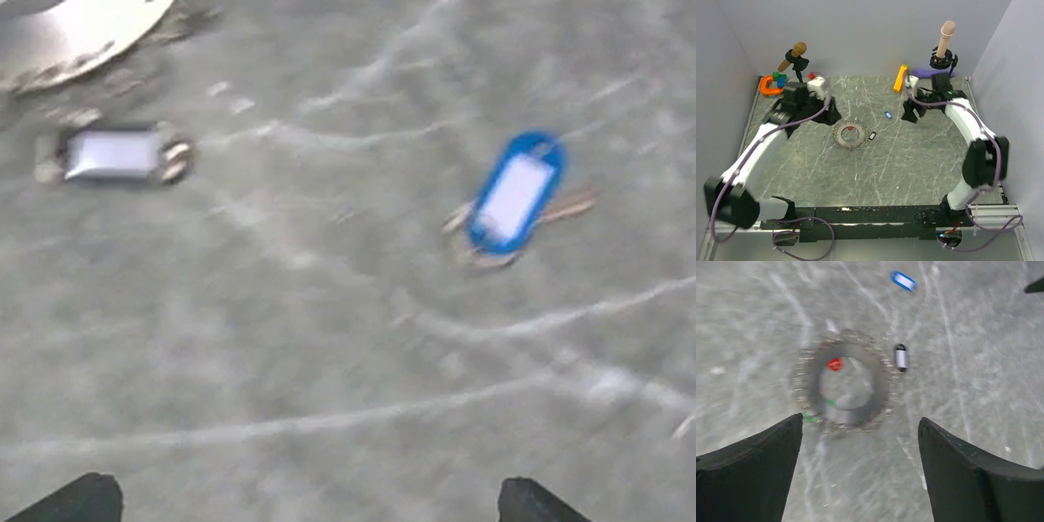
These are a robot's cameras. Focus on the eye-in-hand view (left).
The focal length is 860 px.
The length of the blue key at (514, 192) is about 51 mm.
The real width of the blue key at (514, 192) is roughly 24 mm.
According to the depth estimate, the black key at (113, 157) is 310 mm from the camera.
